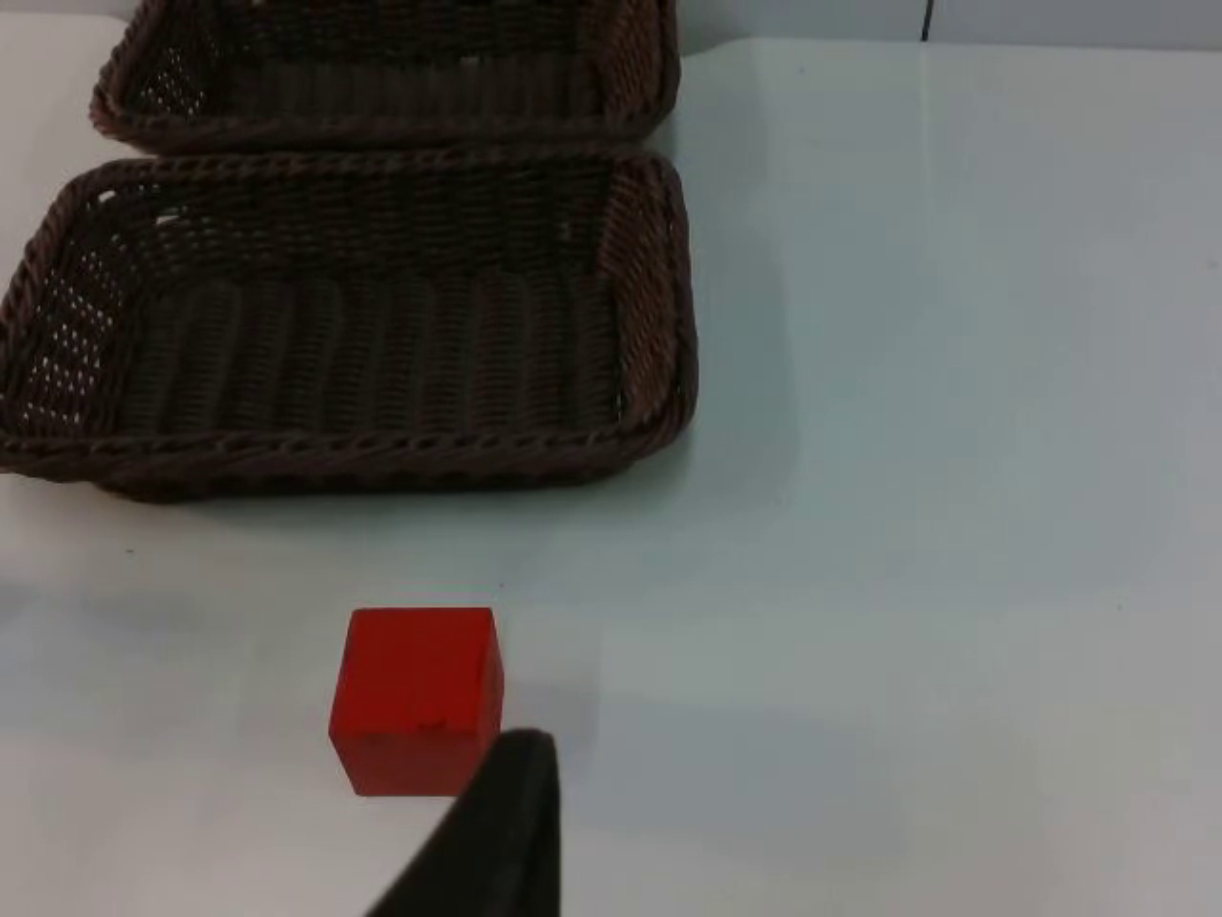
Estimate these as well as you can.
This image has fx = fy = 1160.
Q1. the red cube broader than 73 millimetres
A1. no

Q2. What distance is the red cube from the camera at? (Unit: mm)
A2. 387 millimetres

